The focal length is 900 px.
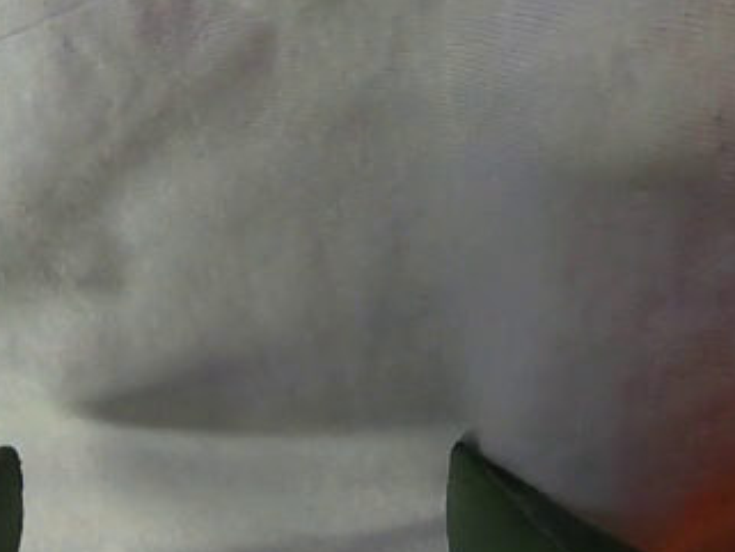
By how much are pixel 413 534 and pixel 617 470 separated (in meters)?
0.037

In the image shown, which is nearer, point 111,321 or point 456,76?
point 456,76

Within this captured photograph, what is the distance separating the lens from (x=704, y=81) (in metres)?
0.119

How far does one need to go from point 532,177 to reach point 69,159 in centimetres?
7.0

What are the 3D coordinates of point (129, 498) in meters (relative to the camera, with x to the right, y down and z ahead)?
(-0.045, 0.042, 0.166)

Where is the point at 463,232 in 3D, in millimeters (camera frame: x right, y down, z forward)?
(14, -6, 134)

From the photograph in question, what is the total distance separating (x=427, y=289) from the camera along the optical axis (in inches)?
5.48

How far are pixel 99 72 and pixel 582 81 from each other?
0.067 metres

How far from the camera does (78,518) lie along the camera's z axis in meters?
0.171

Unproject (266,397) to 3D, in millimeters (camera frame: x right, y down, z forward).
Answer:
(-17, 21, 152)

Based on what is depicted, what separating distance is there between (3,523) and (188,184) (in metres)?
0.060

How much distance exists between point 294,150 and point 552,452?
62 millimetres

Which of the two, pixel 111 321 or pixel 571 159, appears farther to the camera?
pixel 111 321

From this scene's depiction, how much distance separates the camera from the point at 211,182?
0.138 m

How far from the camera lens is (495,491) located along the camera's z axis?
121 mm

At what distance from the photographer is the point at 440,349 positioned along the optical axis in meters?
0.143

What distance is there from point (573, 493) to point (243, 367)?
5.7 centimetres

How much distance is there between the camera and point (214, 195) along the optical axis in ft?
0.455

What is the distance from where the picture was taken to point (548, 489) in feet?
0.484

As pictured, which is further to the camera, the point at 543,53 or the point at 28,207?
the point at 28,207

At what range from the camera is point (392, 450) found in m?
0.153
